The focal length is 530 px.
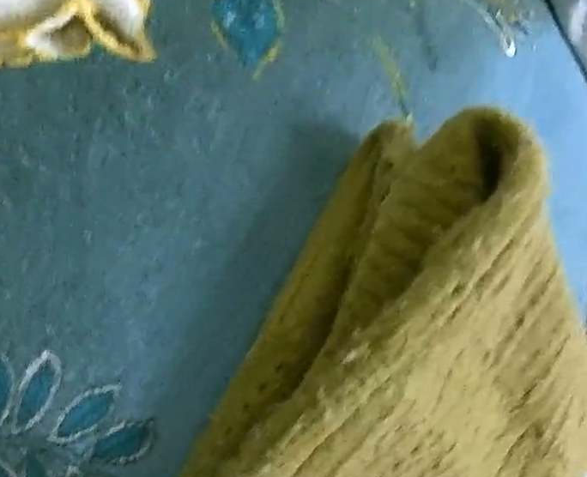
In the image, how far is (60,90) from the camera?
0.614 ft

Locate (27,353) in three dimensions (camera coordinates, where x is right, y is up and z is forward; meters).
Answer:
(-0.092, -0.037, 0.162)

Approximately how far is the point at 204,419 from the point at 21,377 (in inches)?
2.81

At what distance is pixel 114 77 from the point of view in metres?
0.201

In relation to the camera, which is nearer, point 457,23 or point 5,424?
point 5,424

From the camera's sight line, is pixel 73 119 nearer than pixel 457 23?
Yes

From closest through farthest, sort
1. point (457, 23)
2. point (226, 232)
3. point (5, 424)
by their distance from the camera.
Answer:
point (5, 424)
point (226, 232)
point (457, 23)

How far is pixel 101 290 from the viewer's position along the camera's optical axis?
182 millimetres

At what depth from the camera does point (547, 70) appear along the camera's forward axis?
1.354 feet

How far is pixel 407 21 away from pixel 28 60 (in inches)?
8.83

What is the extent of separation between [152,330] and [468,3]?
1.098 ft

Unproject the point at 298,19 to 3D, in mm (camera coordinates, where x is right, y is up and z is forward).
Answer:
(6, 116, 260)

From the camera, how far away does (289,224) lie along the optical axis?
23.1 cm

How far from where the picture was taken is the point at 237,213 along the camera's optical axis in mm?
219

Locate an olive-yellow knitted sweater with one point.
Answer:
(397, 423)

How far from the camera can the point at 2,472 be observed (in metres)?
0.147

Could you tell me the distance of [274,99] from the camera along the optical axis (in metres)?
0.242

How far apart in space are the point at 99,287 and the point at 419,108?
0.206m
